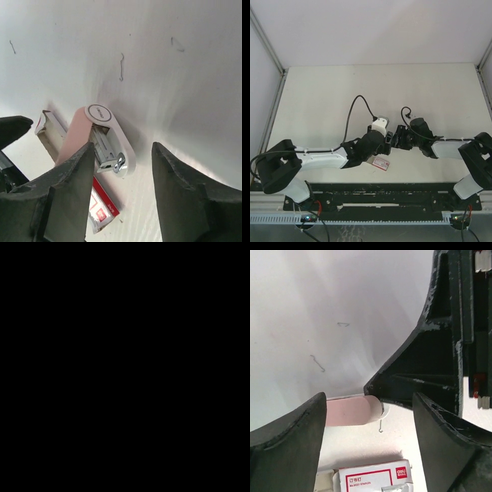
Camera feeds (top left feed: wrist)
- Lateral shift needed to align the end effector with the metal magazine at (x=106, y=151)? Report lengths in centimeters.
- Around 1.2 cm left.
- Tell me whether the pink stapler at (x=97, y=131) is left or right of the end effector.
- For the pink stapler at (x=97, y=131), it's left.
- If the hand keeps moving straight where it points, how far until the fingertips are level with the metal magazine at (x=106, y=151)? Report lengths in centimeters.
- It's 0.5 cm.
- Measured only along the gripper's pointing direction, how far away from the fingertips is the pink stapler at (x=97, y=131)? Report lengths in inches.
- 0.8 in in the pointing direction.
